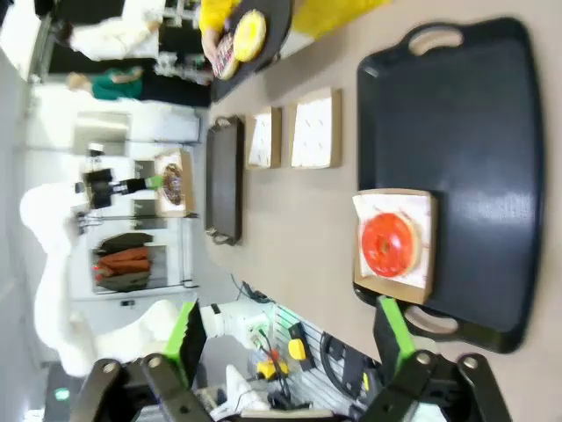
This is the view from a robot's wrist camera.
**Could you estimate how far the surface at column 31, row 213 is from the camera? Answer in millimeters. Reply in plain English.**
The distance between the lens and the surface at column 31, row 213 is 576 mm.

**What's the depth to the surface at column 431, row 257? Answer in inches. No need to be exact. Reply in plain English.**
Along the camera's viewing axis, the surface at column 431, row 257 is 15 in out.

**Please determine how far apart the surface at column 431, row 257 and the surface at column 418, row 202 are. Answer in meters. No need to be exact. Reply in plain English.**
Measured point to point, the surface at column 431, row 257 and the surface at column 418, row 202 are 0.07 m apart.

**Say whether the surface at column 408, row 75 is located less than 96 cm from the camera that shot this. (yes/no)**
Yes

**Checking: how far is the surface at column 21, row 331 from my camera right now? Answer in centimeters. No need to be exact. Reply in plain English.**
Measured from the camera, the surface at column 21, row 331 is 261 cm away.

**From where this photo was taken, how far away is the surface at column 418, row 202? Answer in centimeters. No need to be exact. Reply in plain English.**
The distance between the lens and the surface at column 418, row 202 is 38 cm.

